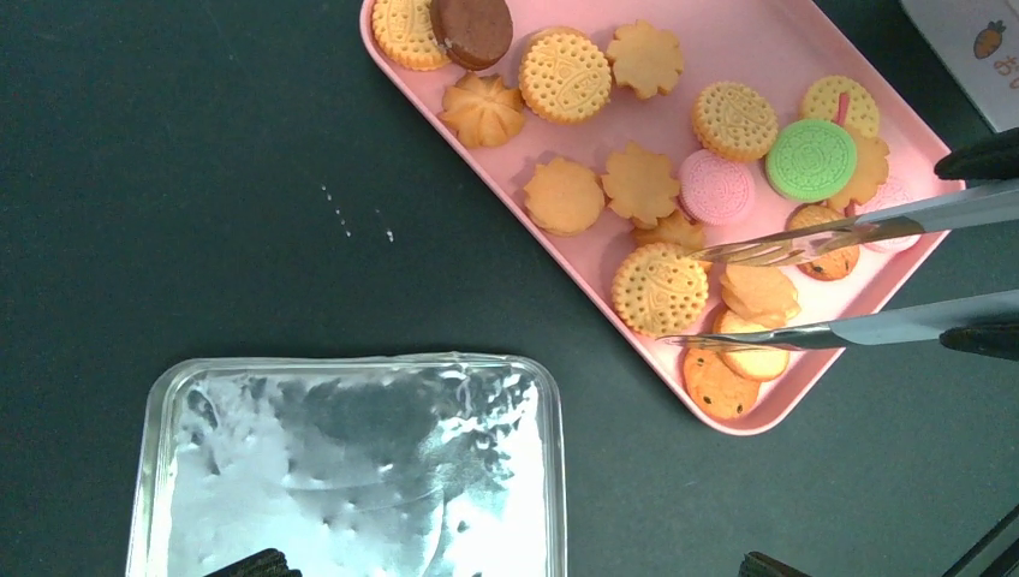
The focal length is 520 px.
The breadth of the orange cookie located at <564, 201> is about 4 cm.
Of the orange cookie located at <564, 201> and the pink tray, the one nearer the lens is the orange cookie.
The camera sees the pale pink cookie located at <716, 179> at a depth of 28 cm.
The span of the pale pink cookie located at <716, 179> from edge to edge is 4 cm.
